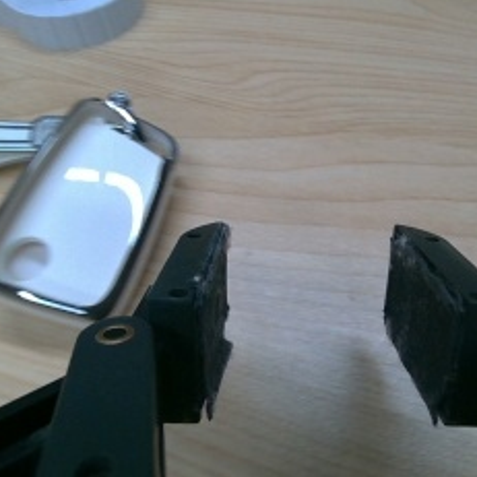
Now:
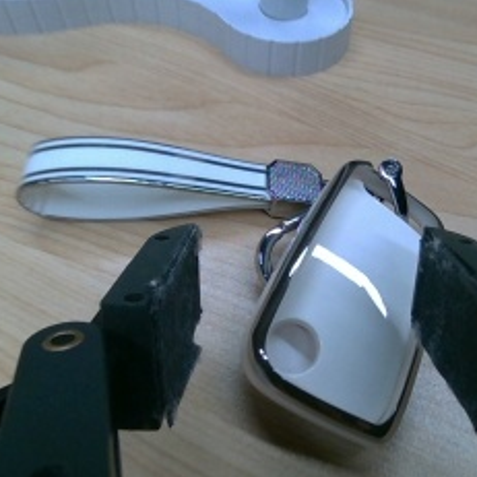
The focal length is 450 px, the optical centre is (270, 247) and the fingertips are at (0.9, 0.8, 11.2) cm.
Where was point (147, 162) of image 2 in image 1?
out of view
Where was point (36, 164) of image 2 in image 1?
out of view
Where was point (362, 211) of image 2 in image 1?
[99, 142]
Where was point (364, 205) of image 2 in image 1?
[102, 137]
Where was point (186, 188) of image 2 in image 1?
out of view
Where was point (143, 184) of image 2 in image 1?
out of view
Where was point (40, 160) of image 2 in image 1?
out of view
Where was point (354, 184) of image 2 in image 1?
[93, 121]
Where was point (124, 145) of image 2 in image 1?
out of view
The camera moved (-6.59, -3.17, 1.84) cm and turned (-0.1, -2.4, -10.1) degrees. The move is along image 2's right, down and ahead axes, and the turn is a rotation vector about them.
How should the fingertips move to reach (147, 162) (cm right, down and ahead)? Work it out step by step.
Match in image 1: out of view, so can't triangulate
Depth ~ 12.9 cm
Right of the camera = (x - centre x) * depth / focal length = (147 - 270) * 12.9 / 450 = -3.5 cm
Down from the camera = (y - centre y) * depth / focal length = (162 - 247) * 12.9 / 450 = -2.4 cm
Offset = (right, down, depth) - fingertips = (-3.5, -2.4, 12.9) - (0.9, 0.8, 11.2) = (-4.4, -3.2, 1.7) cm
Between the fingers? no
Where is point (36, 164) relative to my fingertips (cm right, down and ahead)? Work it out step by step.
Match in image 1: out of view, so can't triangulate
Depth ~ 12.7 cm
Right of the camera = (x - centre x) * depth / focal length = (36 - 270) * 12.7 / 450 = -6.6 cm
Down from the camera = (y - centre y) * depth / focal length = (164 - 247) * 12.7 / 450 = -2.3 cm
Offset = (right, down, depth) - fingertips = (-6.6, -2.3, 12.7) - (0.9, 0.8, 11.2) = (-7.5, -3.1, 1.5) cm
Between the fingers? no
